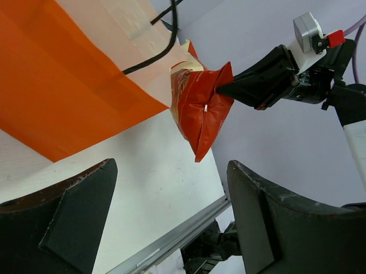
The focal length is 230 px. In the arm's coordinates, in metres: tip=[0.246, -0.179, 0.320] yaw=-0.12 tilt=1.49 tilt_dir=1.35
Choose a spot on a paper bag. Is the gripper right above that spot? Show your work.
Paper bag: pixel (63, 97)
Spot straight below the gripper: (3, 220)
Error right in the picture ≈ -0.038 m (measured parallel to the ground, though from here the point appears right of the landing spot)
Error up in the picture ≈ 0.102 m
Picture right, in the arm's axes = (cos(yaw), sin(yaw)) = (cos(-0.12), sin(-0.12)) = (0.993, -0.120)
Picture up, in the arm's axes = (-sin(yaw), cos(yaw)) = (0.120, 0.993)
Move = error right × picture right + error up × picture up = -0.038 × (0.993, -0.120) + 0.102 × (0.120, 0.993) = (-0.025, 0.106) m
New position = tip + move = (0.246, -0.179) + (-0.025, 0.106) = (0.221, -0.073) m
Length of the move = √((-0.025)² + 0.106²) = 0.109 m
Lined up (within 0.02 m)? 0.109 ≥ 0.02, so no
